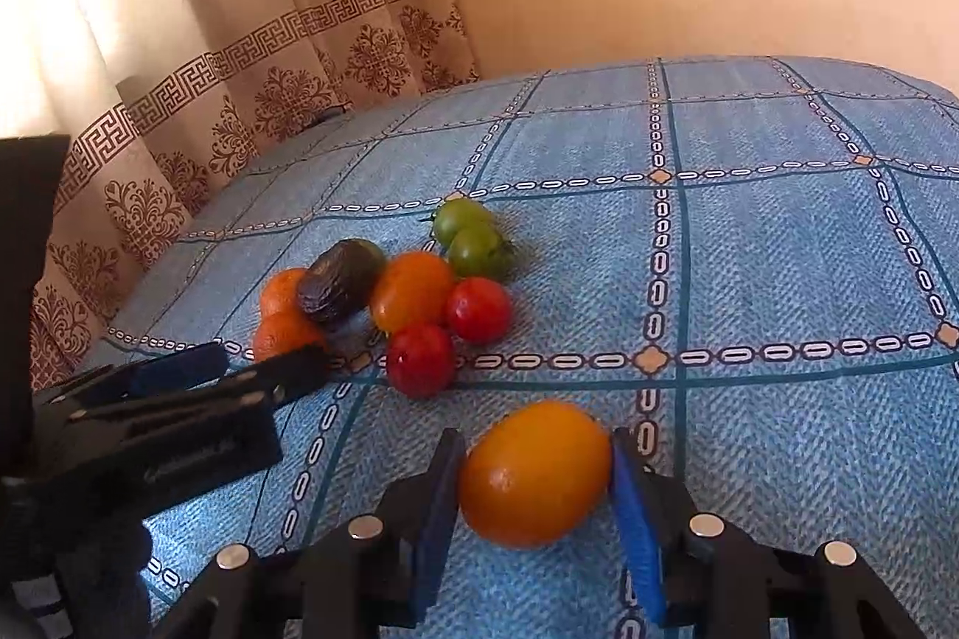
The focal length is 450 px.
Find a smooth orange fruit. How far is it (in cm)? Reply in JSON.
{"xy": [534, 475], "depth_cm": 10.5}
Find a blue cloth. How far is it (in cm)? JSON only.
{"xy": [747, 276], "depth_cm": 17.9}
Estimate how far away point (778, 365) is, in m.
0.147
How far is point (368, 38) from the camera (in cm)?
62.9
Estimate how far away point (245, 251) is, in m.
0.309
